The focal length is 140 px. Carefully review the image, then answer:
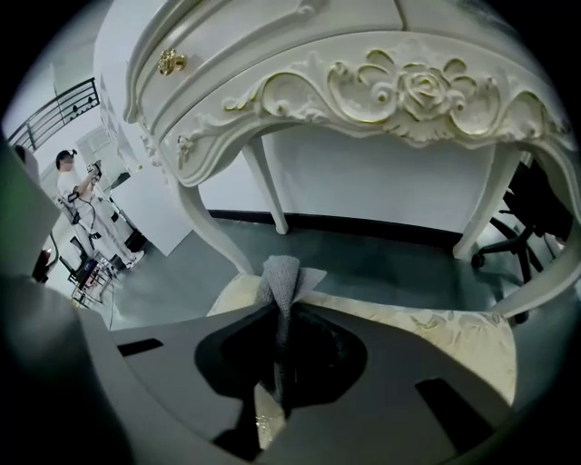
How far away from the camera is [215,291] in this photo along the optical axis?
2.286 feet

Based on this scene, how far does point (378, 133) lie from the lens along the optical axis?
81 millimetres

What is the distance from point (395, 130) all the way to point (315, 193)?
570mm

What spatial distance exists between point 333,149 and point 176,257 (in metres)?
1.381

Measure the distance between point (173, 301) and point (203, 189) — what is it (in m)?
0.891

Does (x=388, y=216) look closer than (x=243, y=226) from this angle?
Yes

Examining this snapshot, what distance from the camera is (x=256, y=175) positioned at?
562 millimetres

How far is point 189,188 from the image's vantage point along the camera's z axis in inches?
11.50

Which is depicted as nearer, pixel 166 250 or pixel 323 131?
pixel 323 131

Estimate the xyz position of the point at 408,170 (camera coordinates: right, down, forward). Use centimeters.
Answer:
(42.2, -22.7, 36.9)

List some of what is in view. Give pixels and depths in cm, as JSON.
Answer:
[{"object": "grey cloth", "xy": [280, 272], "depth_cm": 10.6}]

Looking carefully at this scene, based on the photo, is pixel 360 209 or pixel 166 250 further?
pixel 166 250

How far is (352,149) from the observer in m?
0.419

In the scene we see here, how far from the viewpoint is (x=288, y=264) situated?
11.0 cm

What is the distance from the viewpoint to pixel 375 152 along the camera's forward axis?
0.389 metres

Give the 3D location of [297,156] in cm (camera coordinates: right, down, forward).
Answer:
(3.6, -32.7, 53.2)

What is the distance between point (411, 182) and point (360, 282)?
0.445 m

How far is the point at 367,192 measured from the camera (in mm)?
506
